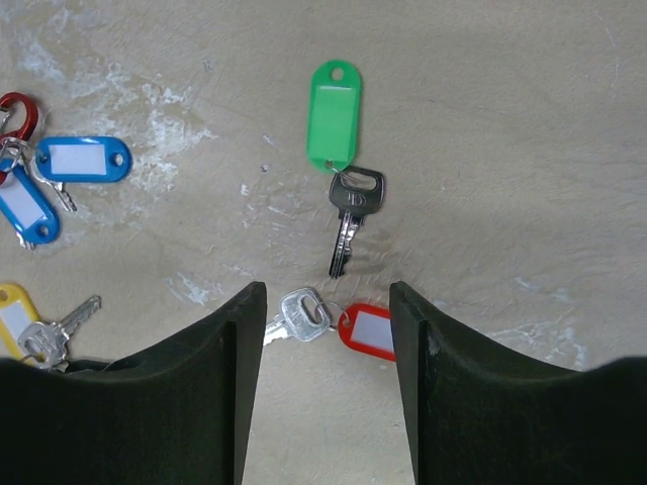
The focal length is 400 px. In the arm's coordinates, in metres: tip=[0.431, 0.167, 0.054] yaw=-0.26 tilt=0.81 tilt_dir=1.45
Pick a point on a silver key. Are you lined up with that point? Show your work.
Silver key: pixel (303, 314)
Spot straight below the gripper: (339, 273)
Error right in the image ≈ -0.016 m
Error up in the image ≈ -0.020 m
Image right, in the arm's axes = (cos(yaw), sin(yaw)) = (cos(-0.26), sin(-0.26)) = (0.966, -0.257)
Image up, in the arm's axes = (-sin(yaw), cos(yaw)) = (0.257, 0.966)
Move = error right × image right + error up × image up = -0.016 × (0.966, -0.257) + (-0.020) × (0.257, 0.966) = (-0.021, -0.015) m
Goal = tip + move = (0.431, 0.167) + (-0.021, -0.015) = (0.410, 0.152) m
Distance to move = √((-0.021)² + (-0.015)²) = 0.026 m
Lined up (within 0.02 m)? 0.026 ≥ 0.02, so no
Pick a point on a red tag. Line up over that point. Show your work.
Red tag: pixel (370, 331)
Spot straight below the gripper: (339, 273)
Error right in the image ≈ 0.015 m
Error up in the image ≈ -0.026 m
Image right, in the arm's axes = (cos(yaw), sin(yaw)) = (cos(-0.26), sin(-0.26)) = (0.966, -0.257)
Image up, in the arm's axes = (-sin(yaw), cos(yaw)) = (0.257, 0.966)
Move = error right × image right + error up × image up = 0.015 × (0.966, -0.257) + (-0.026) × (0.257, 0.966) = (0.008, -0.029) m
Goal = tip + move = (0.431, 0.167) + (0.008, -0.029) = (0.439, 0.138) m
Distance to move = √(0.008² + (-0.029)²) = 0.030 m
Lined up before moving (within 0.02 m)? 0.030 ≥ 0.02, so no
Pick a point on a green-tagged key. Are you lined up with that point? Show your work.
Green-tagged key: pixel (335, 113)
Spot straight below the gripper: (339, 273)
Error right in the image ≈ -0.001 m
Error up in the image ≈ 0.072 m
Image right, in the arm's axes = (cos(yaw), sin(yaw)) = (cos(-0.26), sin(-0.26)) = (0.966, -0.257)
Image up, in the arm's axes = (-sin(yaw), cos(yaw)) = (0.257, 0.966)
Move = error right × image right + error up × image up = -0.001 × (0.966, -0.257) + 0.072 × (0.257, 0.966) = (0.018, 0.070) m
Goal = tip + move = (0.431, 0.167) + (0.018, 0.070) = (0.449, 0.237) m
Distance to move = √(0.018² + 0.070²) = 0.072 m
Lined up (within 0.02 m)? 0.072 ≥ 0.02, so no
